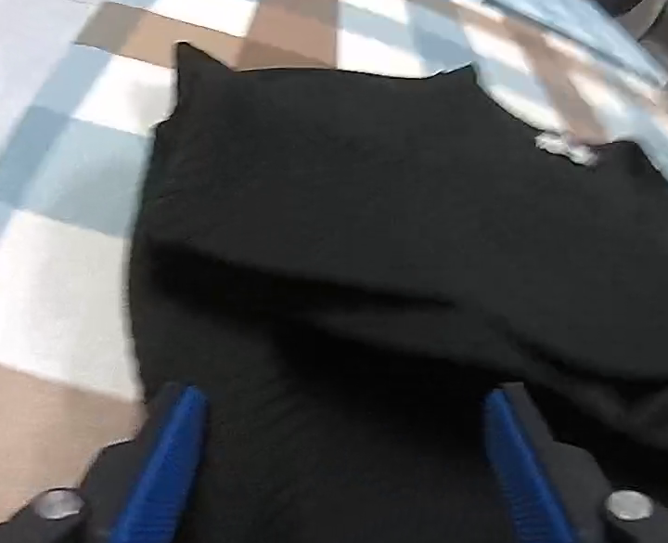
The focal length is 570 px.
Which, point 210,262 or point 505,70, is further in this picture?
point 505,70

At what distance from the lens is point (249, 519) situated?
14.7 cm

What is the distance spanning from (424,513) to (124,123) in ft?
0.748

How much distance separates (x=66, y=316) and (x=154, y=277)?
0.130 ft

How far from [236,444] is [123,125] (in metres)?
0.183

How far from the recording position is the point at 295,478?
162 millimetres

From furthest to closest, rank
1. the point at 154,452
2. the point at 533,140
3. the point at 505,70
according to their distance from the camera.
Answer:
the point at 505,70 > the point at 533,140 > the point at 154,452

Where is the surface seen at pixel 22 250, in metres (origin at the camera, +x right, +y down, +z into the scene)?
(-0.123, -0.007, 0.202)

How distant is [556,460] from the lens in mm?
89

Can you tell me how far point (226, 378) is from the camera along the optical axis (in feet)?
0.567

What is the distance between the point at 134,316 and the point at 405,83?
25.2 centimetres

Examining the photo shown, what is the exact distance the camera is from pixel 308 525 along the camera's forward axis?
155mm

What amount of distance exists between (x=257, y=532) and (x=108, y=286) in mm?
112

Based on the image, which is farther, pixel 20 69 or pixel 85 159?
pixel 20 69

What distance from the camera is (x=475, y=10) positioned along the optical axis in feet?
2.060

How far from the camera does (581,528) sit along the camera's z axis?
0.238 ft

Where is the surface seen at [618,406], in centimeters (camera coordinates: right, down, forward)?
(10.7, 5.2, 19.4)

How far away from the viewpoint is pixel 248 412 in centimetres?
16.8

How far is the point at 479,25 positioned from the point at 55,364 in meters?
0.576

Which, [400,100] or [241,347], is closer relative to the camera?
[241,347]

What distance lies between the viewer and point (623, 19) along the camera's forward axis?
263.8 centimetres

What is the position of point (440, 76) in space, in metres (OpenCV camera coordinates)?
(0.077, -0.140, 0.391)

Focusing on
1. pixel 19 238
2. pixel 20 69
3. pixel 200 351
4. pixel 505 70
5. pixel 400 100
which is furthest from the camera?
pixel 20 69
